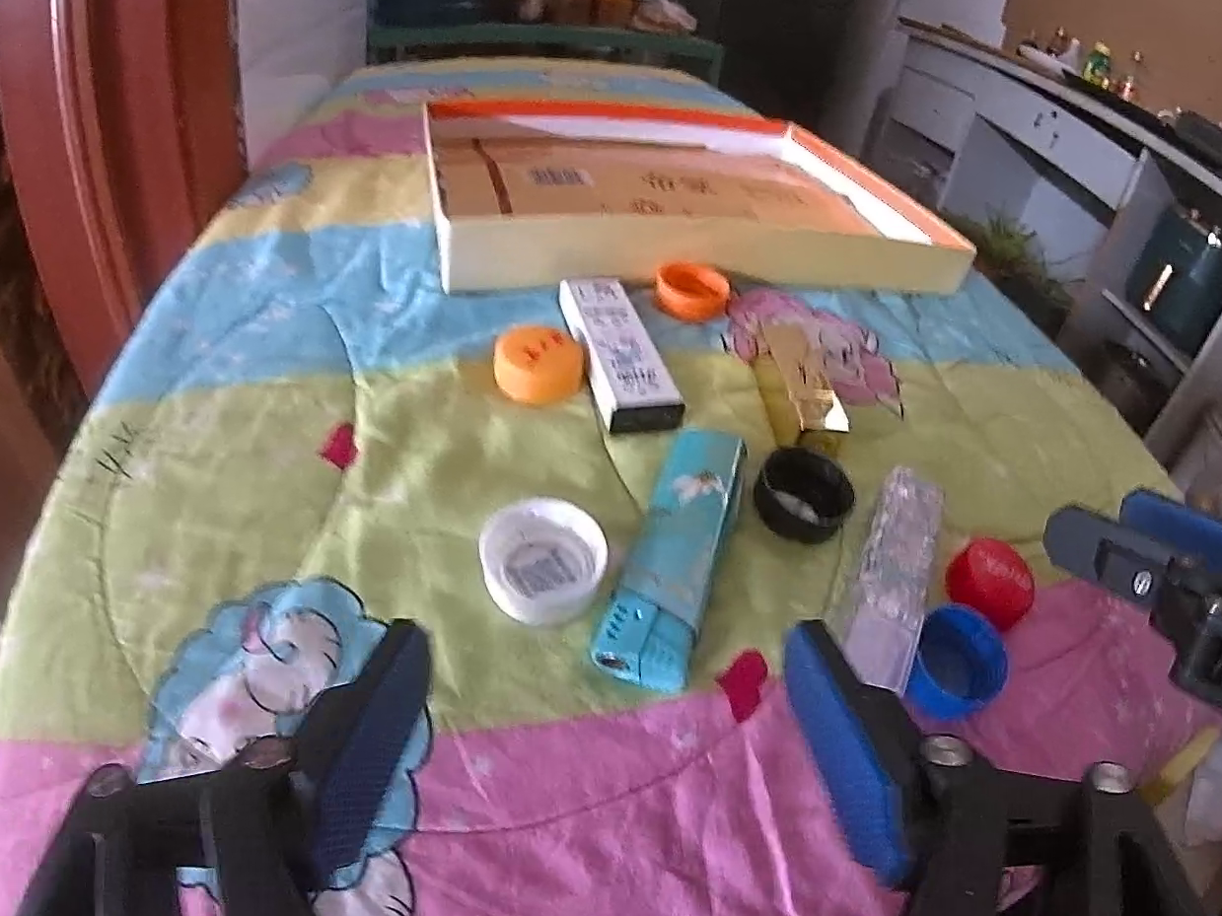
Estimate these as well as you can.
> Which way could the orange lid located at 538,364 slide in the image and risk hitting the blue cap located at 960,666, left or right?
right
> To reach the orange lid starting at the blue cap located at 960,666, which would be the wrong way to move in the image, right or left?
right
